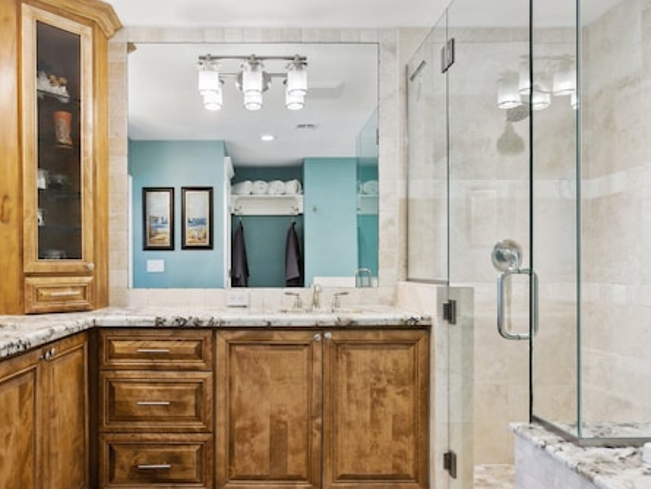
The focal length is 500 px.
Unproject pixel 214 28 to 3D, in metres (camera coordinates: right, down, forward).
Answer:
(-0.64, -1.22, 2.87)

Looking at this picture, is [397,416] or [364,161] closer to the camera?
[397,416]

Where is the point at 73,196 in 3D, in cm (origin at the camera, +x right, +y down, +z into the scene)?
(-131, -25, 251)

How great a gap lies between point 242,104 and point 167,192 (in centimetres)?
66

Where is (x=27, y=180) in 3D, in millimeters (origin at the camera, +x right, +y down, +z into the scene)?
(-1438, -308, 2300)

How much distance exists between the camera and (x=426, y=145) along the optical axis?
8.80ft

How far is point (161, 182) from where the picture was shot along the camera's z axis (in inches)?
111

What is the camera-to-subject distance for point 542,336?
1425 mm

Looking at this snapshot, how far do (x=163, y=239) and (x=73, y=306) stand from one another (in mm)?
618

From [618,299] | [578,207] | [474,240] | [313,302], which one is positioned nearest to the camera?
[578,207]

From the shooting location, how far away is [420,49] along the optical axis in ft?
9.26

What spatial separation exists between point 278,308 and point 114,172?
122cm

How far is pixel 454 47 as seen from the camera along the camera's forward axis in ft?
7.85

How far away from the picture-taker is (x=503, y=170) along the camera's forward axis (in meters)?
2.11

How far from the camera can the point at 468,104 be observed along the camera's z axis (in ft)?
7.50

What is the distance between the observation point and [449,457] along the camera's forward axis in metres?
2.24

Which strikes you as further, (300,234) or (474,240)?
(300,234)

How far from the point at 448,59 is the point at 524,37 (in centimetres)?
49

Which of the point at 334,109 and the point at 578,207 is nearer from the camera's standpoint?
the point at 578,207

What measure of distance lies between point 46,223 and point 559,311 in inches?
89.2

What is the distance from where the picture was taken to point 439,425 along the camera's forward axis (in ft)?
7.41

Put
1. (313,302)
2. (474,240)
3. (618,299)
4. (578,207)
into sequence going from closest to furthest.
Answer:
(578,207) → (618,299) → (474,240) → (313,302)

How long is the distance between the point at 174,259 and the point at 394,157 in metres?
1.39
